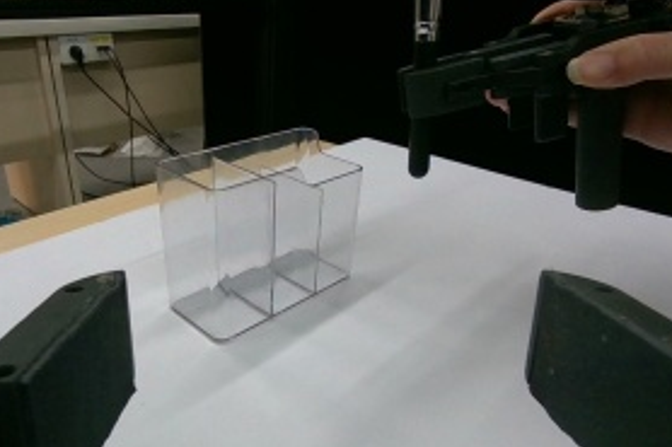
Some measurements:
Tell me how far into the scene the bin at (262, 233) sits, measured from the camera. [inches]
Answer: about 12.1 inches
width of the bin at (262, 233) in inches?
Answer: about 5.2 inches
